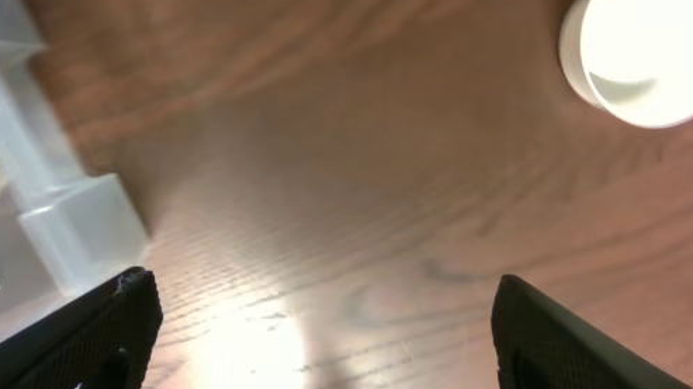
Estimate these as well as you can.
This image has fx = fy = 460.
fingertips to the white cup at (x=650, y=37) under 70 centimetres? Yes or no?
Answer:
yes
